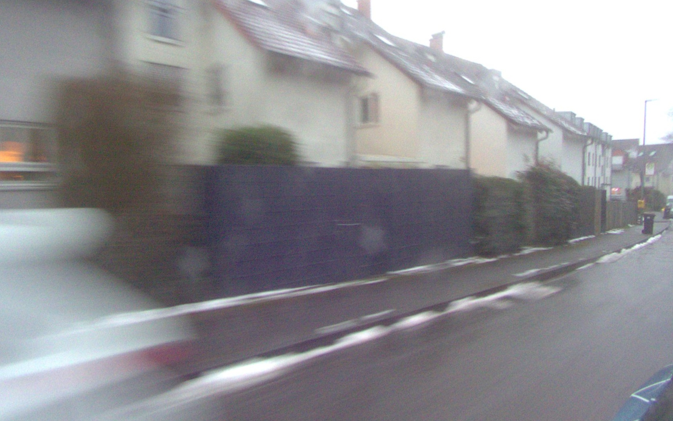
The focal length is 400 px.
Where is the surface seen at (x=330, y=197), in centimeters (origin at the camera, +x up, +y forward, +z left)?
(20, 614, 10)

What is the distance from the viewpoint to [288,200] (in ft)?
18.4

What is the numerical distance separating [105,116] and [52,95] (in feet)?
3.17

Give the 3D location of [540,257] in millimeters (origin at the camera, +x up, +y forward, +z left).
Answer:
(-1057, 9633, -4809)

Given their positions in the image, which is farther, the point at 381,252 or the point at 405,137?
the point at 405,137

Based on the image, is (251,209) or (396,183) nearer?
(251,209)

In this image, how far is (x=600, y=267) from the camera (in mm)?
9465

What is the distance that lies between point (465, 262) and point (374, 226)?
2721mm

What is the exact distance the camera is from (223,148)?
8692 millimetres

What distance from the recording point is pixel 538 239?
1267cm

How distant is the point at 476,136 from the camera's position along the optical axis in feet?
62.8

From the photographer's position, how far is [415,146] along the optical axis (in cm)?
1408

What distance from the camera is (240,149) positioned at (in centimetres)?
847

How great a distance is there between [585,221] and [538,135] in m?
6.11

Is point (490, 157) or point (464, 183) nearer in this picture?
point (464, 183)

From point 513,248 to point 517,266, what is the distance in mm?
2573

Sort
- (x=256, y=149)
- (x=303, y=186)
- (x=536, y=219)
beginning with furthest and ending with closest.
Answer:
(x=536, y=219), (x=256, y=149), (x=303, y=186)

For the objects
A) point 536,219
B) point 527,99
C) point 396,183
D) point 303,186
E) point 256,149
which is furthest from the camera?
point 527,99

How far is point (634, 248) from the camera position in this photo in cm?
1295

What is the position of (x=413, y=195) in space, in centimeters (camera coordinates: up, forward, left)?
(27, 757, -144)

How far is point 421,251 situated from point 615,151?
67536 millimetres

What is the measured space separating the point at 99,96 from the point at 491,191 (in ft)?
27.8

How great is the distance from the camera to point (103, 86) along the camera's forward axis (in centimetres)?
506
